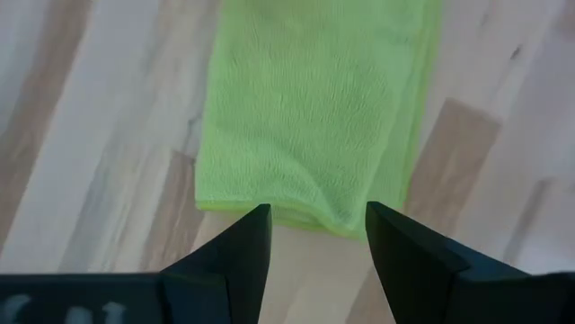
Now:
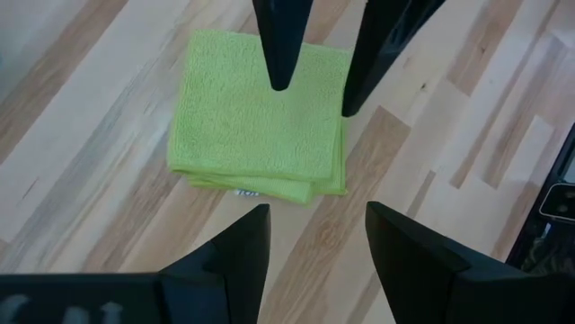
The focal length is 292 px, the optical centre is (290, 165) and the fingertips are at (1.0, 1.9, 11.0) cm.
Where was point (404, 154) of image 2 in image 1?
[496, 161]
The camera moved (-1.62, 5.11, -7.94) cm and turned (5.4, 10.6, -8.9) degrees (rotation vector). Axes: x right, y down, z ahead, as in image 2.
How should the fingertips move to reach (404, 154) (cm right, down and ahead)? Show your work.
Same point in image 1: (496, 161)
Lens distortion: small
Without the rotation = (496, 161) rotated by (-5.4, -10.6, 8.9) degrees = (421, 213)
Parallax in y = 213 - 154 = 59 px
Pixels from centre = 213 - 165 = 48 px
Depth = (focal length * move down - pixels from centre * move ahead) / parallax = (292 * 5.11 - 48 * (-7.94)) / 59 = (1492.12 - (-381.12)) / 59 = 1873.24 / 59 = 31.7 cm
Right of the camera = (x - centre x) * depth / focal length = (404 - 290) * 31.7 / 292 = 12.4 cm
Down from the camera = (y - centre y) * depth / focal length = (154 - 165) * 31.7 / 292 = -1.2 cm
From the fingertips = (right, down, depth) - fingertips = (12.4, -1.2, 31.7) - (1.0, 1.9, 11.0) = (11.4, -3.1, 20.7) cm
Is that point where the fingertips would close? no
